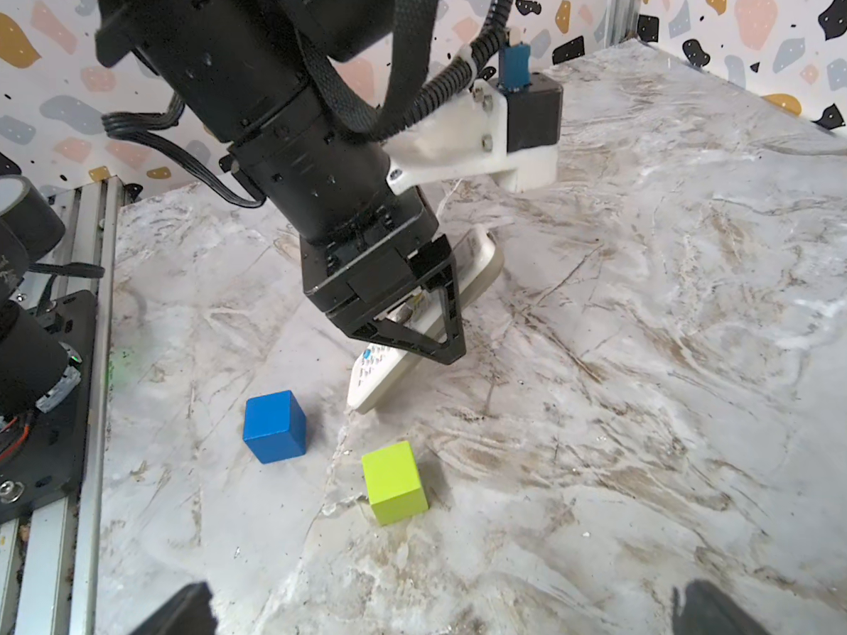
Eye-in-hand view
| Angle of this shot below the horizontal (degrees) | 46° |
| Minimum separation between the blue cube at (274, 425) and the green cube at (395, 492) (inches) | 2.1 in |
